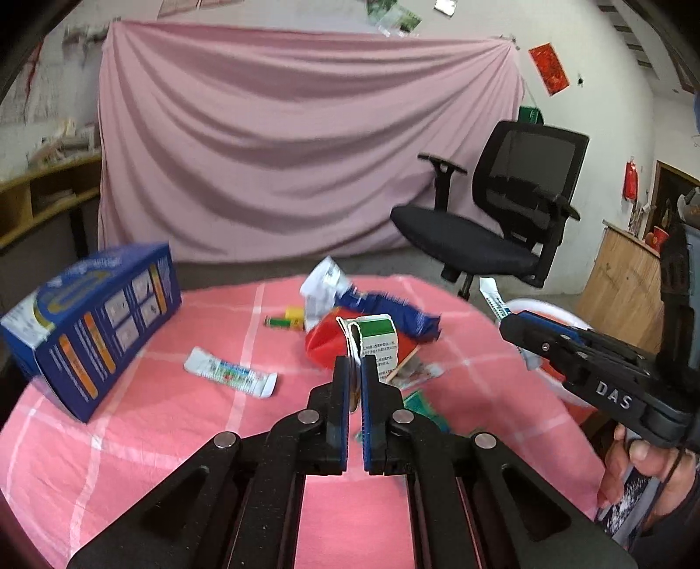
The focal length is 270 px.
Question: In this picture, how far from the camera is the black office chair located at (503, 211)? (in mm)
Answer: 900

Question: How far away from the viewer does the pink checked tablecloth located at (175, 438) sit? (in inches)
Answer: 5.3

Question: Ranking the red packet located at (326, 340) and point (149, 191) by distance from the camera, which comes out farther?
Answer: point (149, 191)

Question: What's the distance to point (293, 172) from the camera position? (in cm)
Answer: 91.1

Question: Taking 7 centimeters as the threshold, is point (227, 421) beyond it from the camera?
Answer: yes

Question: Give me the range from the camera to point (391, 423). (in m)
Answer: 0.074

